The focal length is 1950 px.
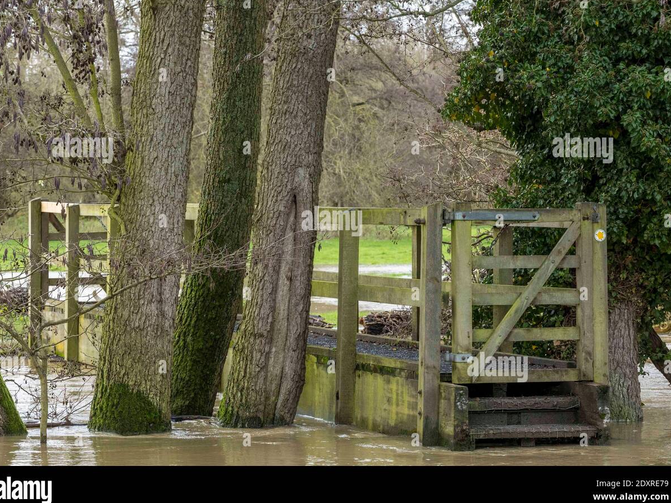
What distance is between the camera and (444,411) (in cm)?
1779

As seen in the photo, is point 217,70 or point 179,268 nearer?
point 179,268

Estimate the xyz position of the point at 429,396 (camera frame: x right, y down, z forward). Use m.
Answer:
(0.87, 1.33, 17.93)

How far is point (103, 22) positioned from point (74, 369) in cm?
543

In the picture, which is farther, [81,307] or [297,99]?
[81,307]

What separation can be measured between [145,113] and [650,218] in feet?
17.6

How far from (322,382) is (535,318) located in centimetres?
256

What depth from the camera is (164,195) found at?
19839 mm

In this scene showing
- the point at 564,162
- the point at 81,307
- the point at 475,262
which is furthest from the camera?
the point at 81,307

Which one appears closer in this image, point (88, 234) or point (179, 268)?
point (179, 268)

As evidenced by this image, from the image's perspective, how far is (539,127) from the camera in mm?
22392

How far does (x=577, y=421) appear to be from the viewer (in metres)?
18.7

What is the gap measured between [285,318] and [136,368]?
2246 mm

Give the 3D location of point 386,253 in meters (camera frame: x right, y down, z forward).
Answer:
(1.70, 0.07, 65.75)

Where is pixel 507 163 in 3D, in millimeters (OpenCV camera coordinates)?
(2718, -1399, 30862)

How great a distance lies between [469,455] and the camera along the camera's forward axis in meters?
17.2

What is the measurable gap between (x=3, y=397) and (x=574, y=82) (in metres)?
6.61

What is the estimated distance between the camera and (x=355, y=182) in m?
67.2

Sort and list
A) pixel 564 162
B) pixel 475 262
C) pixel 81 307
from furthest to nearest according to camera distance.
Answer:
pixel 81 307 > pixel 564 162 > pixel 475 262

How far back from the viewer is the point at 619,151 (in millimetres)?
20472

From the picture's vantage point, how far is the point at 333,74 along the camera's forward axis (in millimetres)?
22340

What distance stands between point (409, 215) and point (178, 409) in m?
5.59
